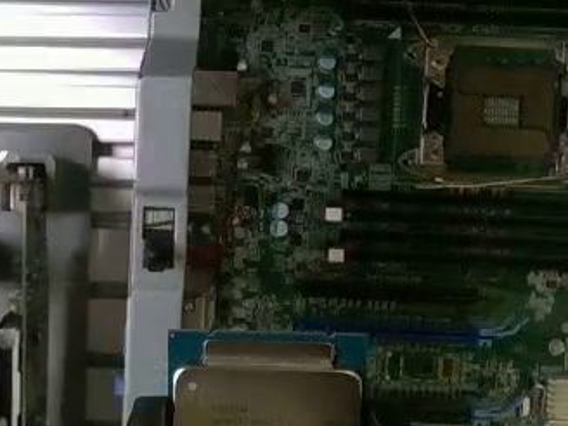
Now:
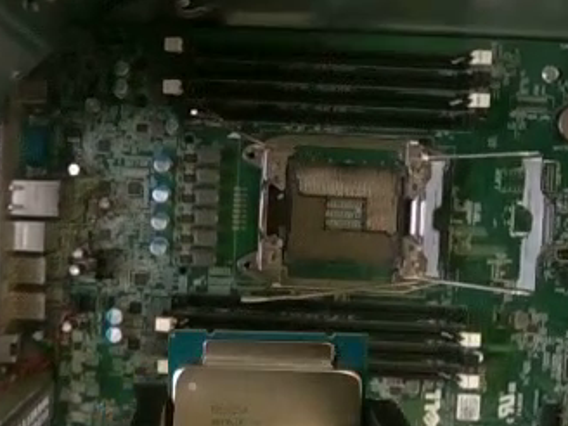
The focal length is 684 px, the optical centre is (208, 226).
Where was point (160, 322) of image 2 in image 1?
[330, 212]
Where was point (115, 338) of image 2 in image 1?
[280, 232]
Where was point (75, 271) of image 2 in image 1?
[243, 165]
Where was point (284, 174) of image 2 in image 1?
[445, 72]
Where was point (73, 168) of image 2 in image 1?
[241, 66]
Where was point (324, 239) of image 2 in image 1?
[482, 136]
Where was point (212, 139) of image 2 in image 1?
[372, 39]
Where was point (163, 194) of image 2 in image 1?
[329, 91]
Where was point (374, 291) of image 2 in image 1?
[530, 187]
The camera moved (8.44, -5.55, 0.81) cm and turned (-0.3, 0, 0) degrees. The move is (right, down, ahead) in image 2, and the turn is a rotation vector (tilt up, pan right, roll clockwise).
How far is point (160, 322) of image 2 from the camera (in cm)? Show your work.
Same point in image 1: (330, 212)
Lens distortion: small
With the camera's turn undone = (330, 212) rotated by (0.3, 0, 0) degrees = (330, 208)
Shift in x = 330 - 160 = 170 px
Pixels from centre = 330 - 208 = 122 px
Depth = (focal length · move right - pixels from centre · move ahead) / shift = (684 · 8.44 - 122 · 0.81) / 170 = (5772.96 - 98.82) / 170 = 5674.14 / 170 = 33.4 cm
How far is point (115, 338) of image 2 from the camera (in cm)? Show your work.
Same point in image 1: (280, 232)
Lens distortion: small
With the camera's turn undone = (280, 232) rotated by (0.3, 0, 0) degrees = (280, 228)
Shift in x = 280 - 115 = 165 px
Pixels from centre = 280 - 208 = 72 px
Depth = (focal length · move right - pixels from centre · move ahead) / shift = (684 · 8.44 - 72 · 0.81) / 165 = (5772.96 - 58.32) / 165 = 5714.64 / 165 = 34.6 cm
